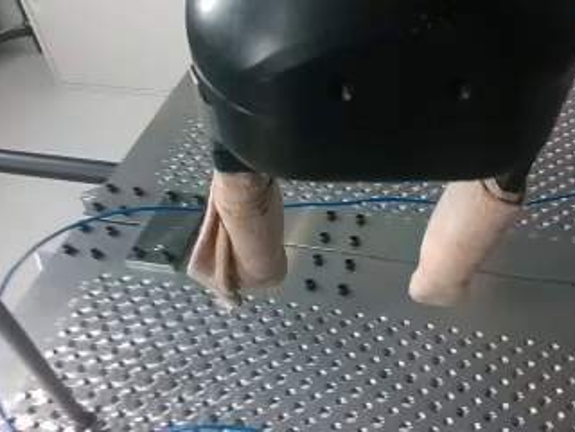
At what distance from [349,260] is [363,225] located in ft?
0.159

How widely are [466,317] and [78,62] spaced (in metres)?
1.826

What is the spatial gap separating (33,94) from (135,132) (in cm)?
48.0

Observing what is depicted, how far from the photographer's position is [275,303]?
0.480 meters

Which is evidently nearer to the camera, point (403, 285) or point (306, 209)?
point (403, 285)

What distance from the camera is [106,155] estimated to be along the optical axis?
1733 millimetres

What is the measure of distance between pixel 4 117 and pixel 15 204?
0.390 m

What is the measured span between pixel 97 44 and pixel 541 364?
179.9 centimetres

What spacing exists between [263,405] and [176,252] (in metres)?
0.180

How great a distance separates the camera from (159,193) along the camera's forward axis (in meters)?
0.597

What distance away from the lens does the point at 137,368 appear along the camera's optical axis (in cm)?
44.8

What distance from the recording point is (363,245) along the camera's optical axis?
0.520m

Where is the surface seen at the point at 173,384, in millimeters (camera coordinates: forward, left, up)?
(436, 90, -133)

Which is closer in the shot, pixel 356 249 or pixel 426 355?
pixel 426 355

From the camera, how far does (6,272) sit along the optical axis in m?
1.518

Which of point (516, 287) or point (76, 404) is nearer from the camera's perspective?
point (76, 404)

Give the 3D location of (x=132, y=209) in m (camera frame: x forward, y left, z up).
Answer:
(0.560, 0.155, 0.006)

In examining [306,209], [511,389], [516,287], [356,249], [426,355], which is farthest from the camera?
[306,209]

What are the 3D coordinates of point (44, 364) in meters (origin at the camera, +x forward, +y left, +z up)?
(0.364, 0.157, -0.096)

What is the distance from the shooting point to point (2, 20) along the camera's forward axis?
2182 millimetres

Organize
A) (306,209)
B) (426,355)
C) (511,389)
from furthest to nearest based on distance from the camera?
1. (306,209)
2. (426,355)
3. (511,389)

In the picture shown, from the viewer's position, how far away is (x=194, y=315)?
47.9cm

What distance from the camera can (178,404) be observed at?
422 mm
